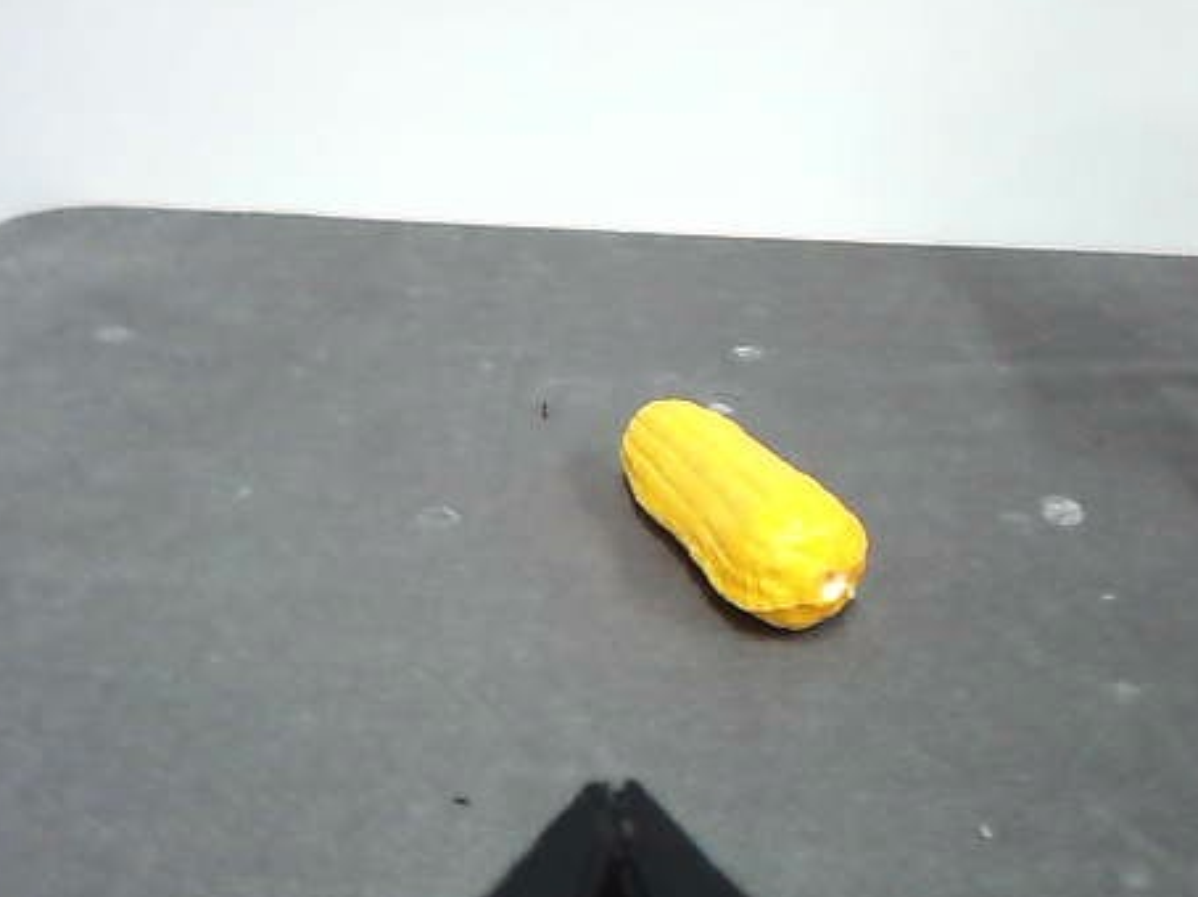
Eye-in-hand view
object width the yellow corn-like fruit (mm) = 46
